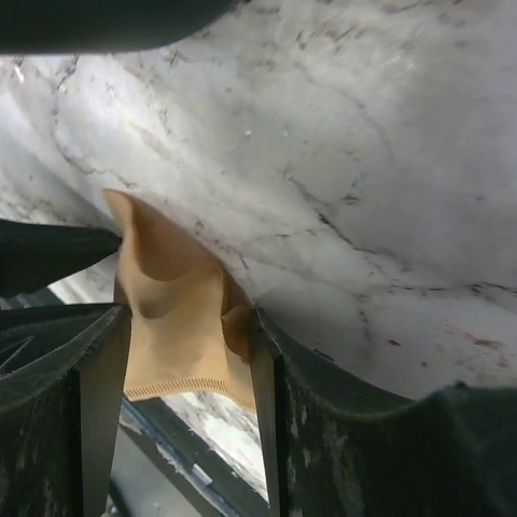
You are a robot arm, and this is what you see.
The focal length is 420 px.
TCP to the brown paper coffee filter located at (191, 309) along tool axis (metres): 0.005
